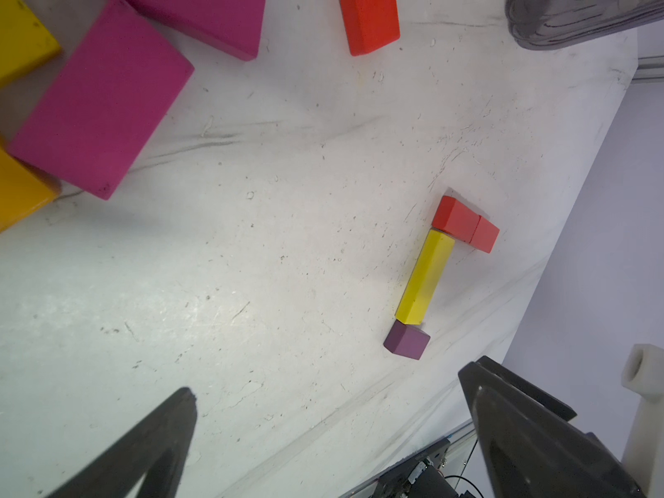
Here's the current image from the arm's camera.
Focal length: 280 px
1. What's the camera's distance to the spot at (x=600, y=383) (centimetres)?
about 51.4cm
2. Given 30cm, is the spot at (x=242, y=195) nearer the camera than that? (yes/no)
yes
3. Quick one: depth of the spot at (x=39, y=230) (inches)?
about 4.3in
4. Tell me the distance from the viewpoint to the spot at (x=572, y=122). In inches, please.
about 15.5in
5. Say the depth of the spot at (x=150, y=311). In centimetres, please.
about 14.4cm
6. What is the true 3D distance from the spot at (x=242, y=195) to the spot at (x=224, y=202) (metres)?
about 0.010m
